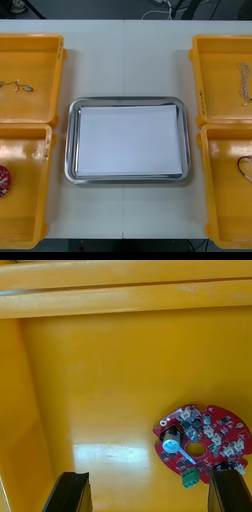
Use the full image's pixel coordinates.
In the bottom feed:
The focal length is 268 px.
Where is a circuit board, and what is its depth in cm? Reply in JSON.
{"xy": [202, 443], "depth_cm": 25.2}
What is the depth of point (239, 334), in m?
0.229
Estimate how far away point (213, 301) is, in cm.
15.9
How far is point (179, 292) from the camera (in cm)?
15.9
